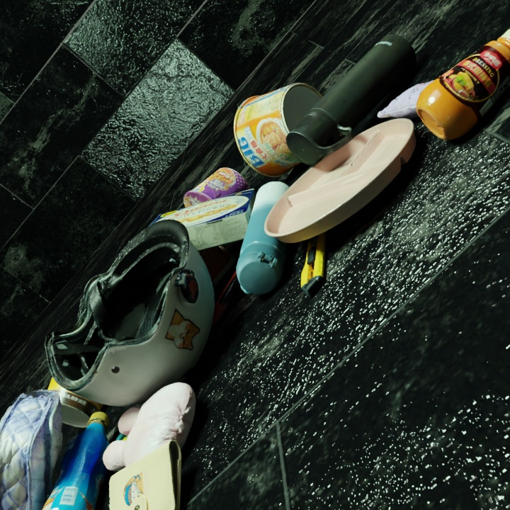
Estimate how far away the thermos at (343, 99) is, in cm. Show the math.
Edge pixels: (408, 41), (296, 159)
Actual size parallel to the image plane ≈ 23.7 cm
Size in pixels = √((408 - 296)² + (159 - 41)²) = 163 px
Focal length ≈ 650 px
Depth = focal length · actual size / size in pixels = 650 · 23.7 / 163 = 94.5 cm
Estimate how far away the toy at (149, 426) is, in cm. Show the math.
Edge pixels: (104, 451), (193, 418)
Actual size parallel to the image plane ≈ 11.5 cm
Size in pixels = √((193 - 104)² + (451 - 418)²) = 95 px
Depth = focal length · actual size / size in pixels = 650 · 11.5 / 95 = 78.7 cm
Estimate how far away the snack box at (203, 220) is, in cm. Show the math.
Edge pixels: (153, 223), (254, 195)
Actual size parallel to the image plane ≈ 17.3 cm
Size in pixels = √((254 - 153)² + (223 - 195)²) = 105 px
Depth = focal length · actual size / size in pixels = 650 · 17.3 / 105 = 107.1 cm
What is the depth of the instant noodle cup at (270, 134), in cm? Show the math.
Edge pixels: (277, 89), (277, 176)
Actual size parallel to the image plane ≈ 15.2 cm
Size in pixels = 176 - 89 = 87 px
Depth = focal length · actual size / size in pixels = 650 · 15.2 / 87 = 113.6 cm
